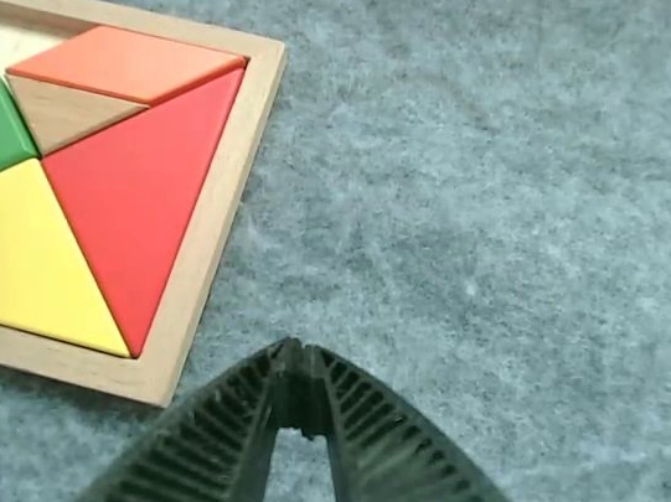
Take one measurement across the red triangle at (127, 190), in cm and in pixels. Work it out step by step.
Actual span ≈ 4.7 cm
Edges: (44, 159), (191, 214)
Span in pixels = √((191 - 44)² + (214 - 159)²) = 157 px
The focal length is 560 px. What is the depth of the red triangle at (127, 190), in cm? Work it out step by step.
Depth = focal length · actual span / span in pixels = 560 · 4.7 / 157 = 16.8 cm
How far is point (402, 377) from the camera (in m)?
0.156
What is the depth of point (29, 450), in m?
0.145
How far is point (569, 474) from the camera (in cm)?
14.7
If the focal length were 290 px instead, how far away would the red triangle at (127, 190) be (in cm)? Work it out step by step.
Depth = focal length · actual span / span in pixels = 290 · 4.7 / 157 = 8.7 cm
